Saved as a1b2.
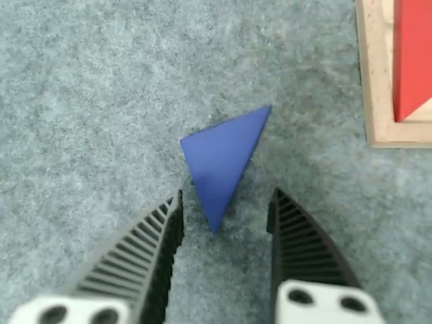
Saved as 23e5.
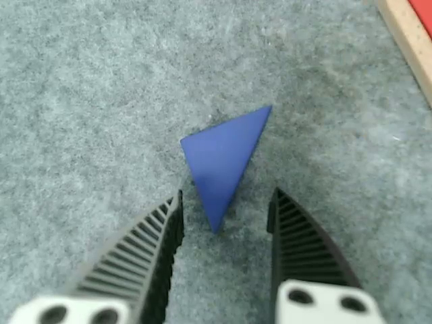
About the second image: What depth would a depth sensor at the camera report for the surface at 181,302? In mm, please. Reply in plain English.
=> As far as I can tell, the surface at 181,302 is 129 mm from the camera.
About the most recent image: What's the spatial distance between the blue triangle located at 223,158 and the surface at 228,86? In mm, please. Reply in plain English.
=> distance from the blue triangle located at 223,158 to the surface at 228,86 is roughly 34 mm
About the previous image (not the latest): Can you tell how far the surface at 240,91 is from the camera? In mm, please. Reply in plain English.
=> The surface at 240,91 is at a depth of 136 mm.
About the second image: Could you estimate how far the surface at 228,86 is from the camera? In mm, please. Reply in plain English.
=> The camera sees the surface at 228,86 at a depth of 136 mm.
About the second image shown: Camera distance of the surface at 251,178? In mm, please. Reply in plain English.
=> Measured from the camera, the surface at 251,178 is 133 mm away.
